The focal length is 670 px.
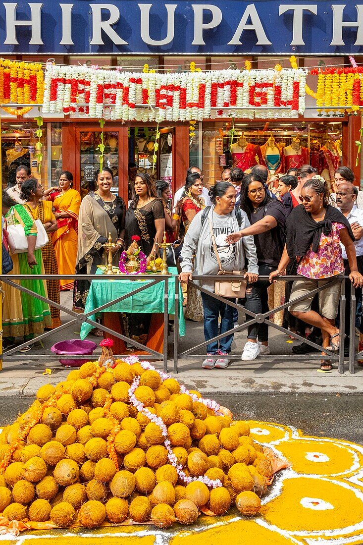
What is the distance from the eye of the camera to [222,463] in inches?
159

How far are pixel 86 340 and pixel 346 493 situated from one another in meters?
4.25

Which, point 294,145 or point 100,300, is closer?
point 100,300

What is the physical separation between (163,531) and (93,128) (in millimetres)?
10201

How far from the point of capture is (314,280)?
6.83 metres

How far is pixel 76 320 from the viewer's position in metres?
6.71

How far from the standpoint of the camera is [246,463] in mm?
4145

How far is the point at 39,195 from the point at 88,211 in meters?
0.62

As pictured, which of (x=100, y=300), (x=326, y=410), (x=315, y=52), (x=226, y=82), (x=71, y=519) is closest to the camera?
(x=71, y=519)

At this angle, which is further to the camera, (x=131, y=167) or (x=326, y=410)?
(x=131, y=167)

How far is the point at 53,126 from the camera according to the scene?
1290cm

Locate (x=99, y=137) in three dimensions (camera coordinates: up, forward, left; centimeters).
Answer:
(260, 1291, 158)

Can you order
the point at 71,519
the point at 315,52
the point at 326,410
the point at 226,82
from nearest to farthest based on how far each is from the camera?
the point at 71,519
the point at 326,410
the point at 226,82
the point at 315,52

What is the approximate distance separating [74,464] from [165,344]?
3.11 meters

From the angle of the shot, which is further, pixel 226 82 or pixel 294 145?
pixel 294 145

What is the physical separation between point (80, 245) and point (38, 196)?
2.55 feet

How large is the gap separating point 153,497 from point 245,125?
404 inches

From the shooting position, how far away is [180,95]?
31.5ft

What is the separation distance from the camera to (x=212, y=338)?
6.82 meters

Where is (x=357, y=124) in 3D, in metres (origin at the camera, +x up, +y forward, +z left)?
(2.88, 13.00, -3.44)

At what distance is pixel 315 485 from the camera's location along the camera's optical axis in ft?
13.8

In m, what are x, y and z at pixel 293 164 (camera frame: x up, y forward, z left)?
(2.10, 12.94, -2.18)

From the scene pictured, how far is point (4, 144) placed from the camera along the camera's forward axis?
1309 centimetres
